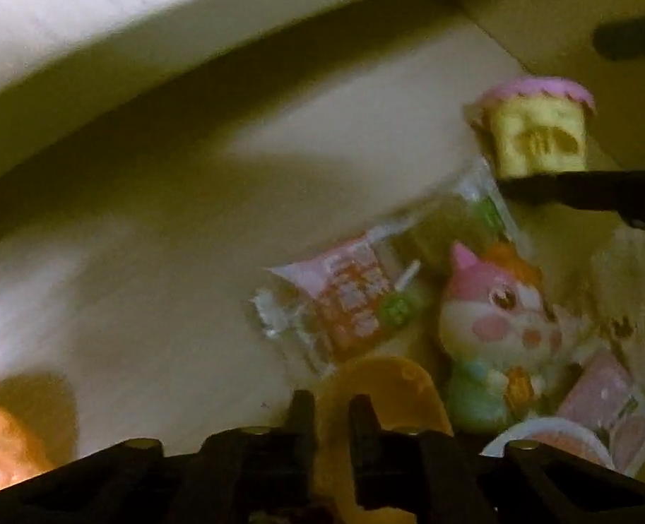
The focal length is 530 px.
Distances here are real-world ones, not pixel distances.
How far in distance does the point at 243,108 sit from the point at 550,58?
191 mm

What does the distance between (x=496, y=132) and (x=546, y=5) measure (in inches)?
3.78

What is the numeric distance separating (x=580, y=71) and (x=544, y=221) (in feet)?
0.345

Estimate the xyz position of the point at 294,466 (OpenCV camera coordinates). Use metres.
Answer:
(-0.005, 0.037, 0.092)

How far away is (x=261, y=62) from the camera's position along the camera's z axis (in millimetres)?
243

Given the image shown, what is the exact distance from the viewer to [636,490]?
68 mm

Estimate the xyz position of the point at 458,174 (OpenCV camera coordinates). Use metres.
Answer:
(0.065, -0.042, 0.247)

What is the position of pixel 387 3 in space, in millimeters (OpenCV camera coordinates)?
(39, -156, 293)

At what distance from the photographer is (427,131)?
25.3 centimetres

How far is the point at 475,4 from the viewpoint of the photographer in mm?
296

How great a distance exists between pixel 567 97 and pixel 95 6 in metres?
0.231

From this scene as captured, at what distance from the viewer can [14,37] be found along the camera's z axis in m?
0.076

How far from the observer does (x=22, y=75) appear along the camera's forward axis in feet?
0.244

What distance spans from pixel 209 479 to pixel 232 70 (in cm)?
20.2

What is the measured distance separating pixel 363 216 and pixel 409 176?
0.110 ft

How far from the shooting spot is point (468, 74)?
0.924ft

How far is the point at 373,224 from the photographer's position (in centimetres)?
22.1

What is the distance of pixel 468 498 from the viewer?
7.4 centimetres
